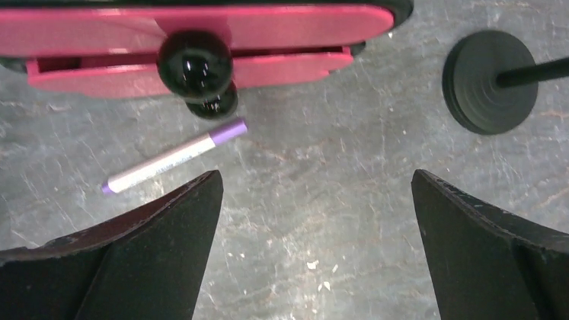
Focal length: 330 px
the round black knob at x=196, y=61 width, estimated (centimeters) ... 3.0
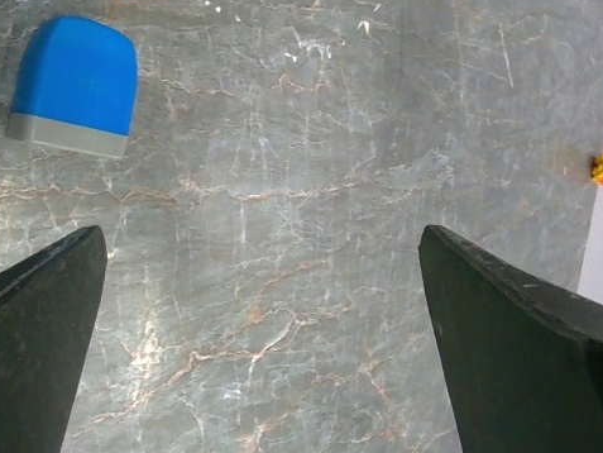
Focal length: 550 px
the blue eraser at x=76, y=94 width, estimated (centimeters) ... 4.4
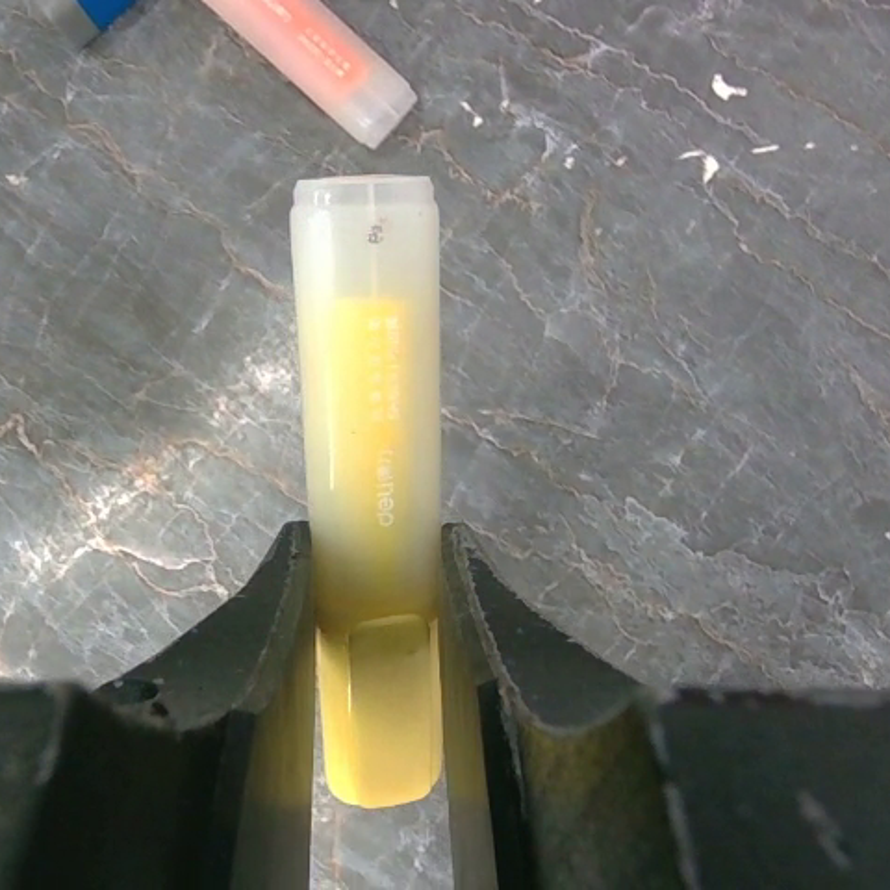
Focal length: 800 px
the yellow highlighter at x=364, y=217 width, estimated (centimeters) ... 2.1
